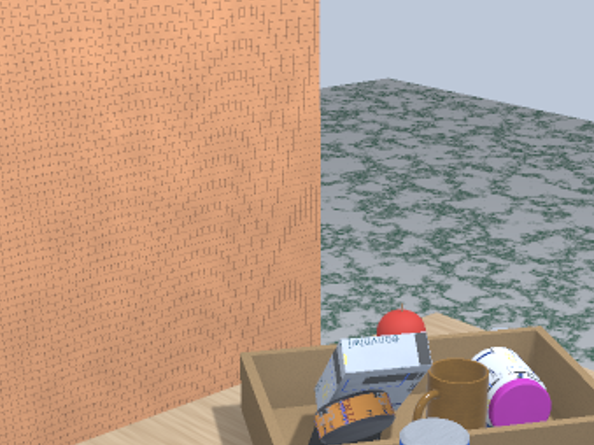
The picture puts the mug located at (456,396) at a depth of 1.22 m.
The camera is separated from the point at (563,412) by 1.34 m.
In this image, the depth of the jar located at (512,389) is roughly 1.25 m.
